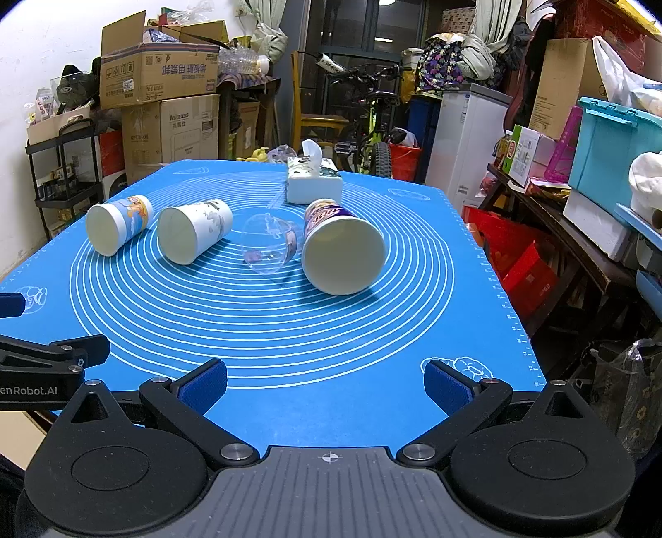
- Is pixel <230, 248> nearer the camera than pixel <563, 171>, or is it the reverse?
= pixel <230, 248>
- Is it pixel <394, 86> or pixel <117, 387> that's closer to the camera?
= pixel <117, 387>
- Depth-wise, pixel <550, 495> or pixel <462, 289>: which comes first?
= pixel <550, 495>
